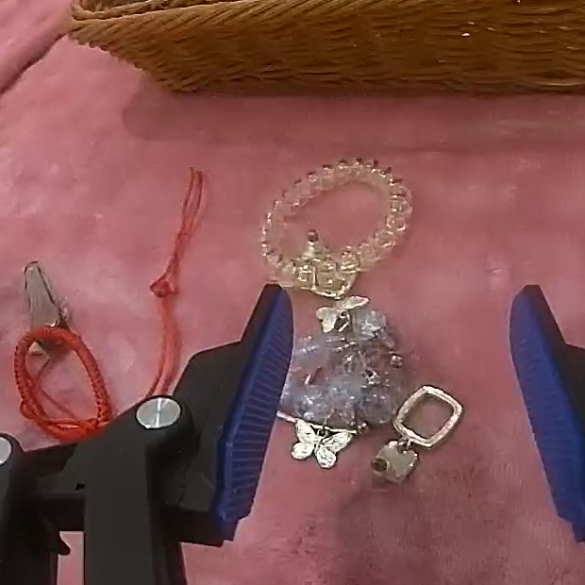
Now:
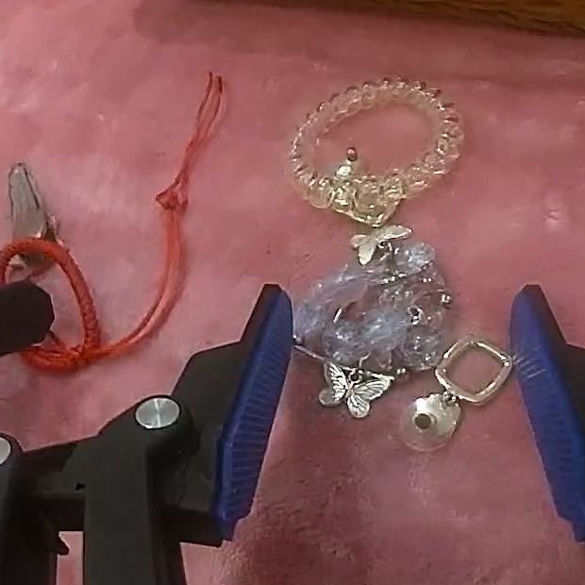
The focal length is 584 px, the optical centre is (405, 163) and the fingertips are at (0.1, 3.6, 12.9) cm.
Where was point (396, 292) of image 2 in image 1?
[350, 358]
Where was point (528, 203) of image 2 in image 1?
[472, 264]
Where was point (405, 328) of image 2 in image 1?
[361, 388]
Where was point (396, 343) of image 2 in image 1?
[355, 402]
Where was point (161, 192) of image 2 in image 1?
[155, 281]
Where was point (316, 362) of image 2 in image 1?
[289, 423]
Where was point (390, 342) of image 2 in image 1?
[348, 401]
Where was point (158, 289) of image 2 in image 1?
[158, 368]
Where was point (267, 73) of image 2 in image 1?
[240, 163]
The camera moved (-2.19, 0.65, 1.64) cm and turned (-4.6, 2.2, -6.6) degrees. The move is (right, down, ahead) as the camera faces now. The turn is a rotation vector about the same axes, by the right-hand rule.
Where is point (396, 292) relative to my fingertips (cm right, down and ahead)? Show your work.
Match in image 1: (350, 358)
Lens distortion: small
Corrected for the turn = (350, 358) rotated by (4.6, -2.2, 6.6) degrees = (310, 299)
Shift in x = 310 − 396 = -86 px
Pixels from centre = 310 − 405 = -95 px
Depth = (focal length × move right − pixels from centre × move ahead) / shift = (584 × (-2.19) − (-95) × 1.64) / (-86) = (-1278.96 − (-155.8)) / (-86) = -1123.16 / (-86) = 13.1 cm
Right of the camera = (x − centre x) × depth / focal length = (396 − 405) × 13.1 / 584 = -0.2 cm
Down from the camera = (y − centre y) × depth / focal length = (292 − 163) × 13.1 / 584 = 2.9 cm
From the fingertips = (right, down, depth) − fingertips = (-0.2, 2.9, 13.1) − (0.1, 3.6, 12.9) = (-0.3, -0.7, 0.2) cm
Between the fingers? yes
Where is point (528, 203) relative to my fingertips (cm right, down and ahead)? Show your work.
Match in image 1: (472, 264)
Lens distortion: small
Corrected for the turn = (472, 264) rotated by (4.6, -2.2, 6.6) degrees = (440, 222)
Shift in x = 440 − 528 = -88 px
Pixels from centre = 440 − 405 = 35 px
Depth = (focal length × move right − pixels from centre × move ahead) / shift = (584 × (-2.19) − 35 × 1.64) / (-88) = (-1278.96 − 57.4) / (-88) = -1336.36 / (-88) = 15.2 cm
Right of the camera = (x − centre x) × depth / focal length = (528 − 405) × 15.2 / 584 = 3.2 cm
Down from the camera = (y − centre y) × depth / focal length = (203 − 163) × 15.2 / 584 = 1.0 cm
From the fingertips = (right, down, depth) − fingertips = (3.2, 1.0, 15.2) − (0.1, 3.6, 12.9) = (3.1, -2.6, 2.3) cm
Between the fingers? no
